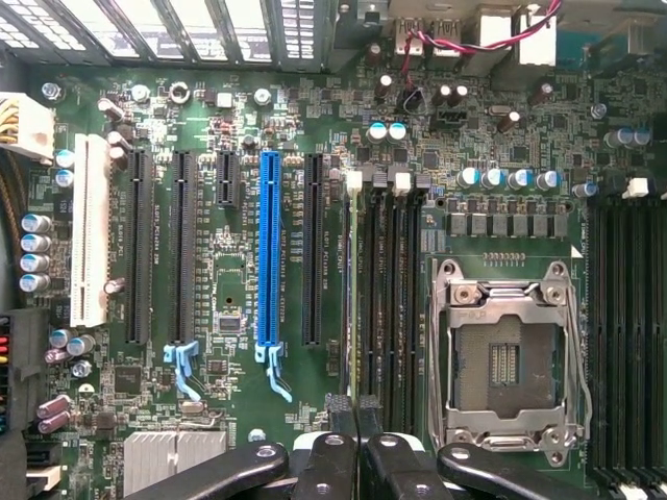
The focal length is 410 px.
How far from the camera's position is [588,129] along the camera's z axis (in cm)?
21.0

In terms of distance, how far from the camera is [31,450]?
0.607ft

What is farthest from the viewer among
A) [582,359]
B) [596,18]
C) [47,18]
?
[582,359]

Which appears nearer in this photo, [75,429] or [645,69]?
[75,429]

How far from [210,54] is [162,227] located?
84mm

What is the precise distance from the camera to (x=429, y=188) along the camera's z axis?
0.607 feet

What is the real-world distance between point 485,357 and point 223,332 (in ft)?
0.422

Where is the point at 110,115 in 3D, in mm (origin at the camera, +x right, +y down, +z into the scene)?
(-104, -66, 191)

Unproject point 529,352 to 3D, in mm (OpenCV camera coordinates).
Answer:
(98, 49, 203)

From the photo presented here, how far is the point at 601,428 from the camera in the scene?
0.205 meters

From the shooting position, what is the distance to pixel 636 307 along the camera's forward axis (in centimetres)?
20.8

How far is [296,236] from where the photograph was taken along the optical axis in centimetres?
20.1

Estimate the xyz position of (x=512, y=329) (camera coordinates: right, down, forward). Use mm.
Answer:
(89, 37, 203)

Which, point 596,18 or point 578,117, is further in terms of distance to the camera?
point 578,117

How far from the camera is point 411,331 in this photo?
200 millimetres

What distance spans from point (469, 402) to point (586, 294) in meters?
0.082

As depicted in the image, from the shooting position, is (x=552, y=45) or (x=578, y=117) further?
(x=578, y=117)

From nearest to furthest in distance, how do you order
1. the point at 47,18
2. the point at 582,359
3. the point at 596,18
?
the point at 47,18 < the point at 596,18 < the point at 582,359

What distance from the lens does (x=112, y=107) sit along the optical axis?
18.7 cm

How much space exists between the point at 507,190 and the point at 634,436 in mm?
141

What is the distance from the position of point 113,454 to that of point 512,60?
26.1 centimetres

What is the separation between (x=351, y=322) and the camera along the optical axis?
19.9 cm

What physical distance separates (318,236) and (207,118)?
80mm
